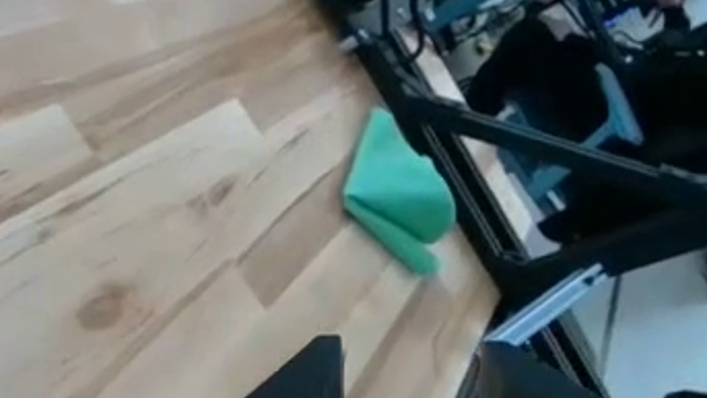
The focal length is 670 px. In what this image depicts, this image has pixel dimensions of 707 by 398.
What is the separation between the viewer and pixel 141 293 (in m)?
0.383

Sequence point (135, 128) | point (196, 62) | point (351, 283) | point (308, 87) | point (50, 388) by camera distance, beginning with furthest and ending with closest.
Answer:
1. point (308, 87)
2. point (351, 283)
3. point (196, 62)
4. point (135, 128)
5. point (50, 388)

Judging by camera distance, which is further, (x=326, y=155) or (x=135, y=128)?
(x=326, y=155)

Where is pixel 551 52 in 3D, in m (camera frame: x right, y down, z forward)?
(0.601, -0.441, 2.072)

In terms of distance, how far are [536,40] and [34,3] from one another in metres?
1.887

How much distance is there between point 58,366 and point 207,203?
0.154 meters

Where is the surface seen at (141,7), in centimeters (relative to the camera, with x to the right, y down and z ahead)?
(-14.7, -13.2, 47.1)

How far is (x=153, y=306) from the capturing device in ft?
1.264

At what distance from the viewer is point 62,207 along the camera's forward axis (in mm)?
365

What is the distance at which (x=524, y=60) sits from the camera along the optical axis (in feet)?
6.981

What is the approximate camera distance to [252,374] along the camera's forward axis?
42.2 centimetres

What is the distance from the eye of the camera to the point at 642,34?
1833 mm

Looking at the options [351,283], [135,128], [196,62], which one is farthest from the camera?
[351,283]

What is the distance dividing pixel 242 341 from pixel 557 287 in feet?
1.232

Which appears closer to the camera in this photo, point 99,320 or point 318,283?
point 99,320

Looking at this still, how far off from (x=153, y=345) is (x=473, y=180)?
0.459m

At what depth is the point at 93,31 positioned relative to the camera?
0.429m

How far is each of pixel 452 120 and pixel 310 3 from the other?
0.178 meters

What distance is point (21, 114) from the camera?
367 mm

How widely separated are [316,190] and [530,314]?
0.268m

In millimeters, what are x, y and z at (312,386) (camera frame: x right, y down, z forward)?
(-5, 23, 80)

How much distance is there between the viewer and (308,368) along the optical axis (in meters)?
0.088
